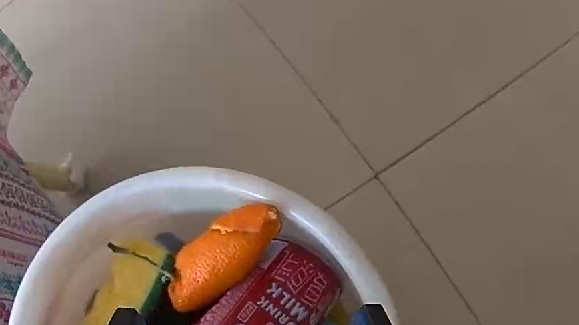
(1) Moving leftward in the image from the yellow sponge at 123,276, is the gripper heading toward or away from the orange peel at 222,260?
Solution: away from
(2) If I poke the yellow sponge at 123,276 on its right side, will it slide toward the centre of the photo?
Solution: no
